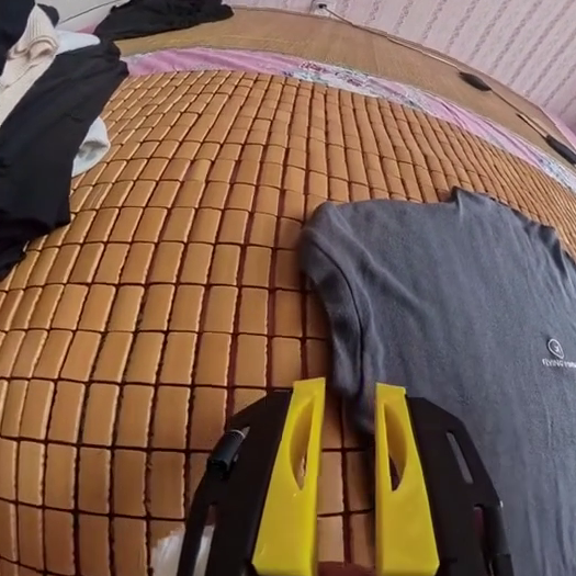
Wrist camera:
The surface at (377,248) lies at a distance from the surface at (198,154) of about 226 millimeters.
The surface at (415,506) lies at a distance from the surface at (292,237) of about 250 millimeters.
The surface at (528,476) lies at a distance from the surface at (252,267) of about 298 millimeters.
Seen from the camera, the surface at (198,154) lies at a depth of 344 millimeters.
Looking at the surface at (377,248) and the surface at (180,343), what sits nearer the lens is the surface at (180,343).
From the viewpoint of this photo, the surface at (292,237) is 285 millimeters away.
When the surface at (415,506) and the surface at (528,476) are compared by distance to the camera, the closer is the surface at (415,506).
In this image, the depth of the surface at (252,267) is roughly 258 millimeters.
